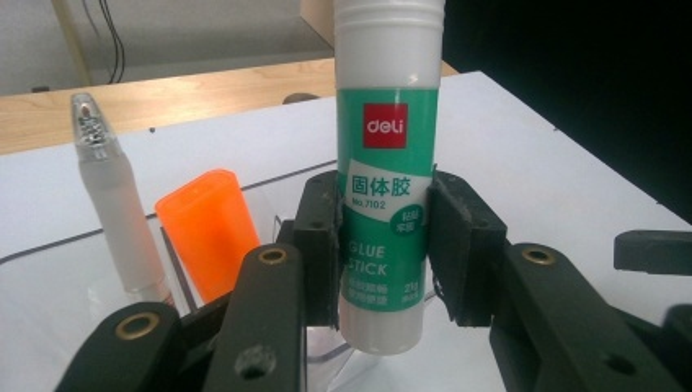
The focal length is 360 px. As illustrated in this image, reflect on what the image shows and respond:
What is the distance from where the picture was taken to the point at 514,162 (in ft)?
1.137

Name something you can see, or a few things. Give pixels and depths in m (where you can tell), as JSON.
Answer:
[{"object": "white pen-like tube", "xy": [110, 197], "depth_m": 0.092}, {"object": "clear plastic holder", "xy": [321, 346]}]

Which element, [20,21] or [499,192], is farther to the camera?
[20,21]

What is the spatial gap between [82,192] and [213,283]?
17.9 centimetres

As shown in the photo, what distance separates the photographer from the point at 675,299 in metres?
0.266

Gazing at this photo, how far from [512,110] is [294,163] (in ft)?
0.915

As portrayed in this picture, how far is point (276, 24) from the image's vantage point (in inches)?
76.71

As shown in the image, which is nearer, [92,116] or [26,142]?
[92,116]

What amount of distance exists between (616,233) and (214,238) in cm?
34.0

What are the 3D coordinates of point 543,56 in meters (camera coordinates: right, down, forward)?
(0.382, -0.272, 0.684)

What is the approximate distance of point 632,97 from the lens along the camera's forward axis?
0.567 metres

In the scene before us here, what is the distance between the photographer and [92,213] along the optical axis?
22.0 centimetres

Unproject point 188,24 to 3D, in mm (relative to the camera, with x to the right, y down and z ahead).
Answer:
(-783, -857, 1748)

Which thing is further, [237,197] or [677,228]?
[677,228]

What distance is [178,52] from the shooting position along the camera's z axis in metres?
1.548

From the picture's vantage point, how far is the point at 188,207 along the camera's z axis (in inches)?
3.88

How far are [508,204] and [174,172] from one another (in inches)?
10.51

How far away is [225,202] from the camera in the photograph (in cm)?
10.6
